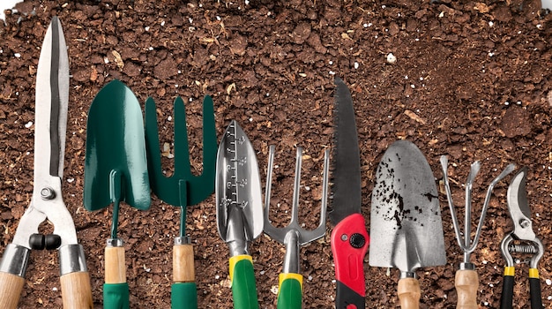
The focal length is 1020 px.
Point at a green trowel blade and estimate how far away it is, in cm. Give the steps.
Location: (115, 150)
Opposite edges: (114, 80), (116, 201)
Size in pixels = sqrt((116 - 114)^2 + (201 - 80)^2) = 121 px
Physical size: about 14.8 cm
Distance = focal length * physical size / size in pixels = 1020 * 14.8 / 121 = 124.8 cm
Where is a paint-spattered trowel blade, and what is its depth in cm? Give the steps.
Location: (405, 213)
Opposite edges: (401, 140), (408, 271)
Size in pixels = sqrt((408 - 401)^2 + (271 - 140)^2) = 131 px
Physical size: about 16.2 cm
Distance = focal length * physical size / size in pixels = 1020 * 16.2 / 131 = 126.1 cm
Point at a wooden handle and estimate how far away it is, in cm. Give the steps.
Location: (183, 263)
Opposite edges: (182, 244), (184, 282)
Size in pixels = sqrt((184 - 182)^2 + (282 - 244)^2) = 38 px
Physical size: about 4.4 cm
Distance = focal length * physical size / size in pixels = 1020 * 4.4 / 38 = 118.1 cm
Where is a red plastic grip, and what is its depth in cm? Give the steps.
Location: (350, 252)
Opposite edges: (349, 215), (355, 292)
Size in pixels = sqrt((355 - 349)^2 + (292 - 215)^2) = 77 px
Physical size: about 9.4 cm
Distance = focal length * physical size / size in pixels = 1020 * 9.4 / 77 = 124.5 cm
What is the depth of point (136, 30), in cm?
129.4
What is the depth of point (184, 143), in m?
1.268
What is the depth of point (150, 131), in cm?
127.3
